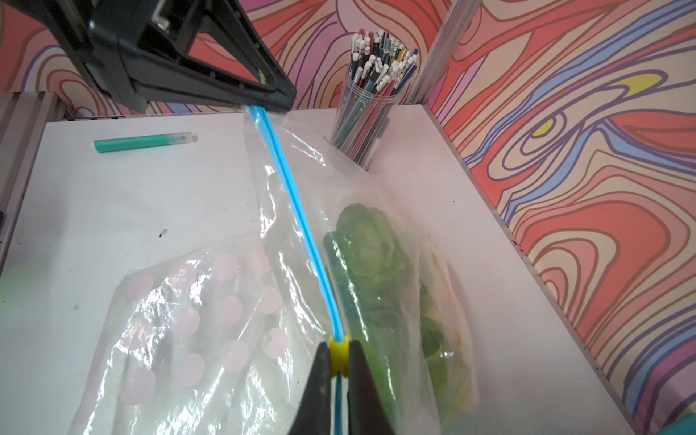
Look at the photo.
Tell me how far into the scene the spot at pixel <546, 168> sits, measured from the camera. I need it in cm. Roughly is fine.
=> 41 centimeters.
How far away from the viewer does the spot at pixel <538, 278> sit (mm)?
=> 426 millimeters.
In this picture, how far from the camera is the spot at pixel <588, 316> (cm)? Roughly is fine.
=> 39 centimeters.
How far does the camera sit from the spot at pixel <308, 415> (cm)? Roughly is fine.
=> 6 centimeters.
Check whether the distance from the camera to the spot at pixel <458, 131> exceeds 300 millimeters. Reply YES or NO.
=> YES.
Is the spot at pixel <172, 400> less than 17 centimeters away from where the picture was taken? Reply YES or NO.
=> NO.
